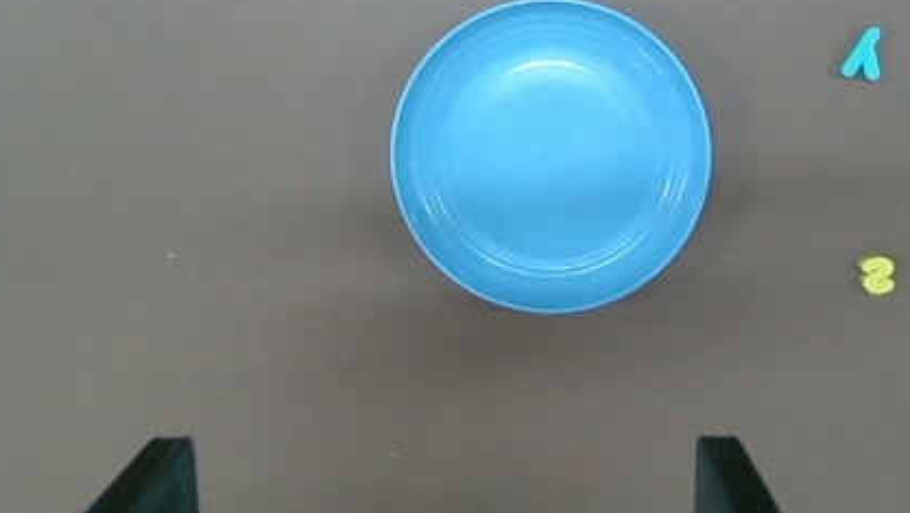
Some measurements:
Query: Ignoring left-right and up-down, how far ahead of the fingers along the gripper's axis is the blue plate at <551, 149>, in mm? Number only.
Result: 380
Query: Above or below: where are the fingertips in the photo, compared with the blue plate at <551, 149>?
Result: below
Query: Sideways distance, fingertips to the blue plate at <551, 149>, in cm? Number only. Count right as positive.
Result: 4.1
